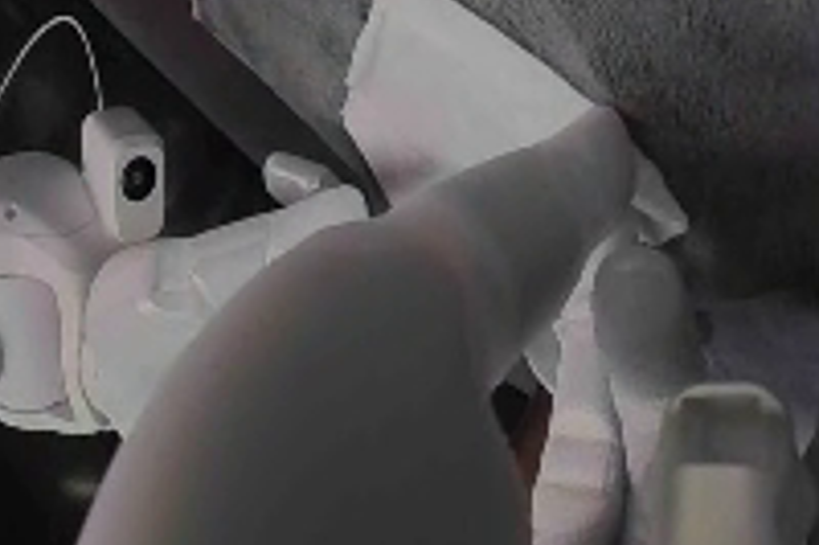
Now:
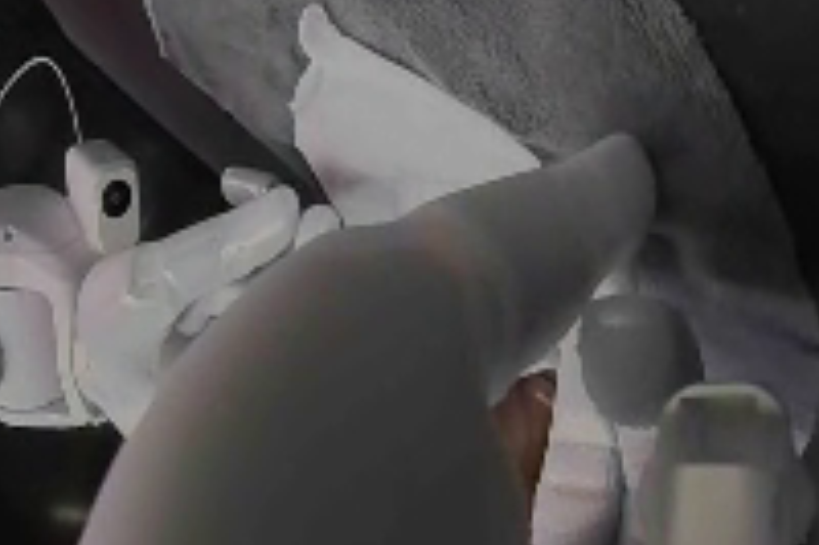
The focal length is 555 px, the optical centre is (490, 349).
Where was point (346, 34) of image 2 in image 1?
out of view
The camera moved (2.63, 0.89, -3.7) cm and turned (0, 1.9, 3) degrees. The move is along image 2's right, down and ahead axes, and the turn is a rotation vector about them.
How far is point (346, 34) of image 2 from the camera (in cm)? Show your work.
In image 1: out of view, so can't triangulate
Estimated depth ≈ 15.5 cm
